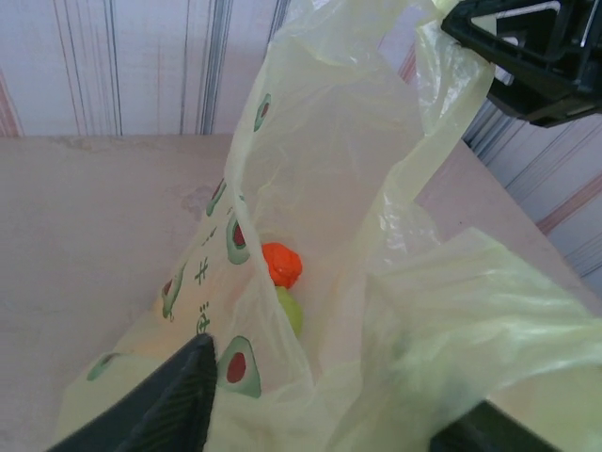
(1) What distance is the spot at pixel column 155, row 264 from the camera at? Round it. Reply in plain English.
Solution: The spot at pixel column 155, row 264 has a depth from the camera of 44 cm.
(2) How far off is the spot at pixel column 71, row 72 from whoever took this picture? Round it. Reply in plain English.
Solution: From where the picture was taken, the spot at pixel column 71, row 72 is about 45 cm away.
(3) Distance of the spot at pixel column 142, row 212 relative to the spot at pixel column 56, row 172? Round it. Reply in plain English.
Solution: Straight-line distance, the spot at pixel column 56, row 172 to the spot at pixel column 142, row 212: 12 cm.
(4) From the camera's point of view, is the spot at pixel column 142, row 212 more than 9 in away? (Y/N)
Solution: Y
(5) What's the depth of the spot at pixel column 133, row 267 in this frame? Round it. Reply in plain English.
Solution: The spot at pixel column 133, row 267 appears at a camera distance of 43 cm.
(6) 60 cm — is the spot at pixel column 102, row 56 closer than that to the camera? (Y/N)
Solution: Y
